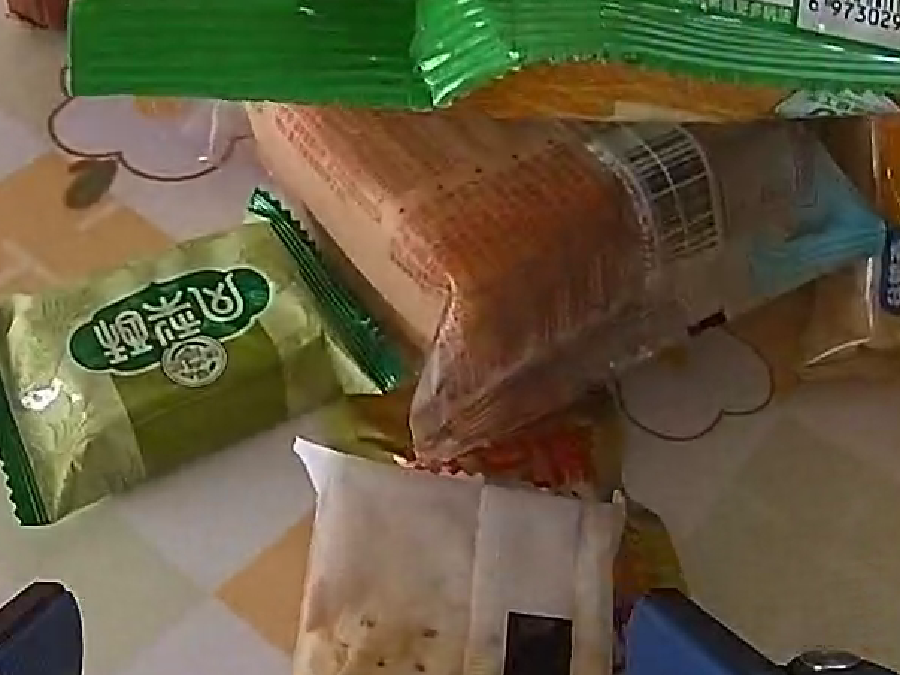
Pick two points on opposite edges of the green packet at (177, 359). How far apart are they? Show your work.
Real size ≈ 4.0 cm
Edges: (139, 261), (213, 450)
Apparent size = √((213 - 139)² + (450 - 261)²) = 203 px
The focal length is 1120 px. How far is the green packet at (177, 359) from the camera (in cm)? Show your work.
Distance from the camera = focal length × real size / apparent size = 1120 × 4.0 / 203 = 22.1 cm
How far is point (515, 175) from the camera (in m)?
0.196
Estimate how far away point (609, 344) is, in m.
0.204
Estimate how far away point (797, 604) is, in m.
0.199
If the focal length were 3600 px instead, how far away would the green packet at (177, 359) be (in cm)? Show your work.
Distance from the camera = focal length × real size / apparent size = 3600 × 4.0 / 203 = 70.9 cm
